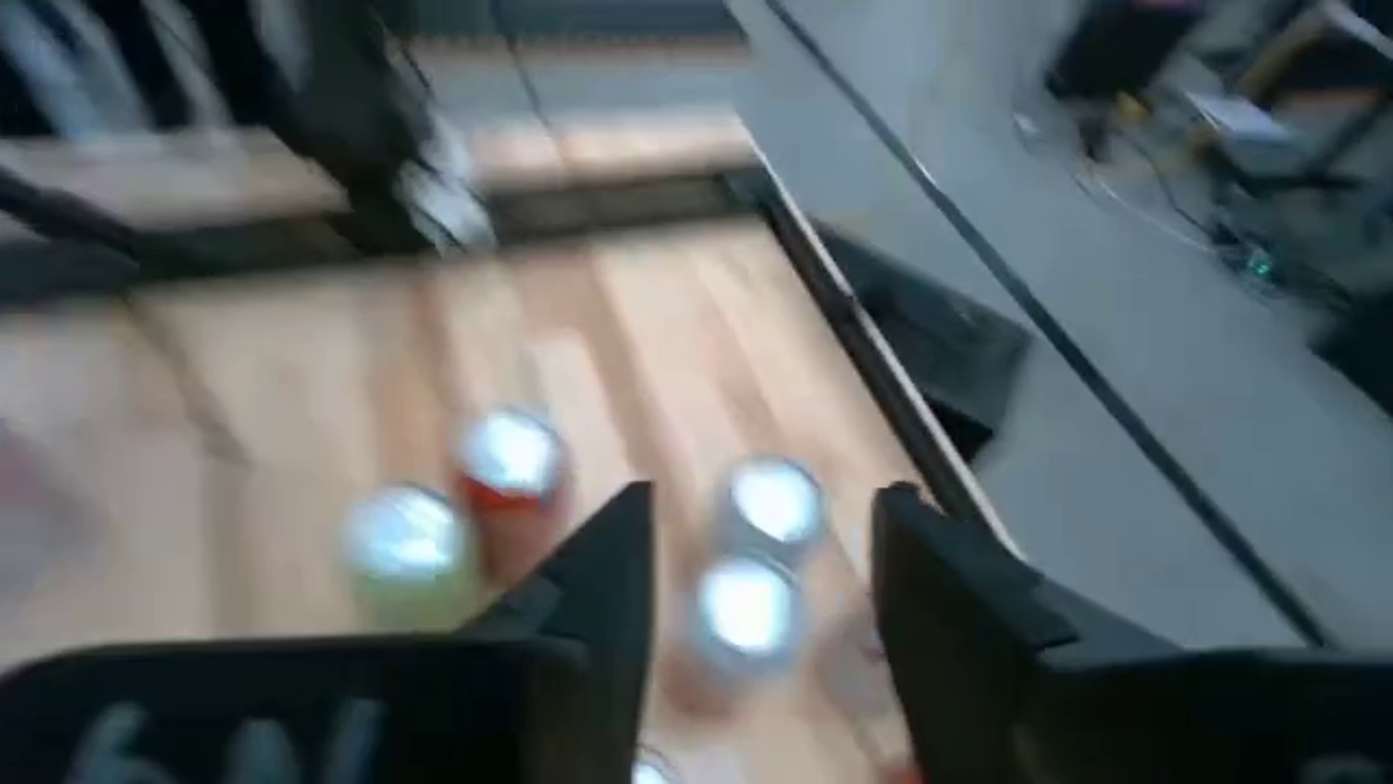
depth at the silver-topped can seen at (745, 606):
35.4cm
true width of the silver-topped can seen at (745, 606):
6.0cm
